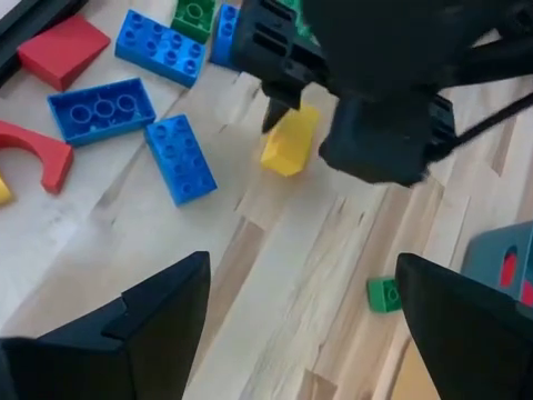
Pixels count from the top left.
Would you say the loose block located at (118, 122) is wider than 0.8 inches?
Answer:
yes
Length of the loose block located at (118, 122) (longest side) (inches)?
Answer:
2.5 inches
